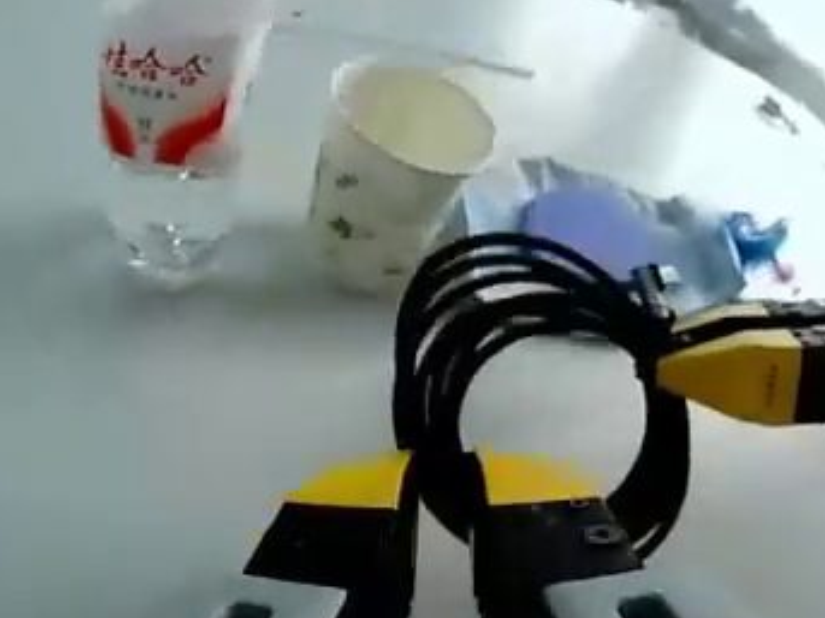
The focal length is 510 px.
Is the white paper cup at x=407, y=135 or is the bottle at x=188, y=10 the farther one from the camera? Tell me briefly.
The white paper cup, by depth.
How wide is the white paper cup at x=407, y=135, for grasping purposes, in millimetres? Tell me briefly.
Just about 52 millimetres.
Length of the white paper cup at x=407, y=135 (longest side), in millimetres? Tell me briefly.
99 millimetres, roughly.
